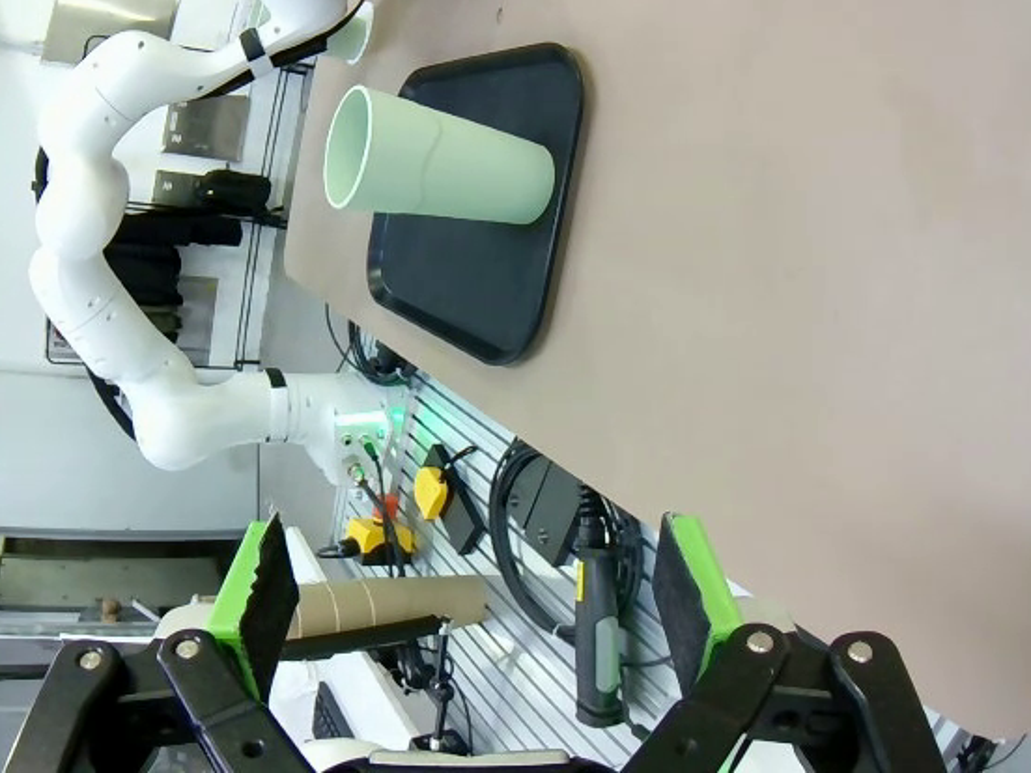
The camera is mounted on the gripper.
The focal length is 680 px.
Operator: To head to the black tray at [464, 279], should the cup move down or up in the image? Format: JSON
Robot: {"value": "down"}
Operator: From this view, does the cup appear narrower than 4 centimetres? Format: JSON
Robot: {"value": false}
